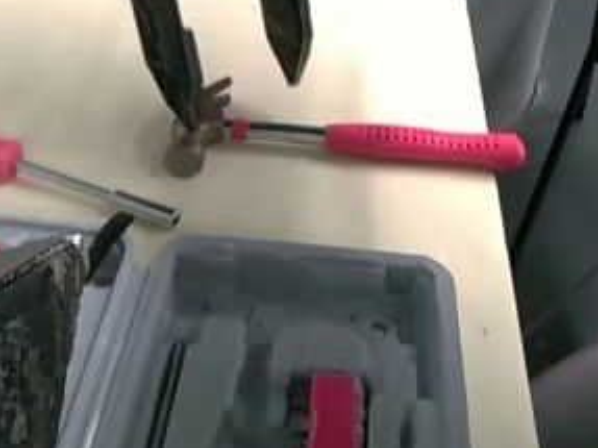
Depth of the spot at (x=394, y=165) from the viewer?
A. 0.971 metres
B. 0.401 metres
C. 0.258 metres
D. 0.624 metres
B.
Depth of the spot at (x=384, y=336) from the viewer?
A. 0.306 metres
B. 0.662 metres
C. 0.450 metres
A.
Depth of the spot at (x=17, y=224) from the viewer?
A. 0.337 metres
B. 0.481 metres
A.
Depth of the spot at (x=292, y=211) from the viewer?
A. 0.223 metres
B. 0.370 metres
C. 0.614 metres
B.
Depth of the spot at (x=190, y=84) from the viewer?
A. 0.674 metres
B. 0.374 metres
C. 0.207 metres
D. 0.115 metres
B.
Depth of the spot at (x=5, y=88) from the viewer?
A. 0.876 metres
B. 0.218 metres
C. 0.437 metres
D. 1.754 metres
C.
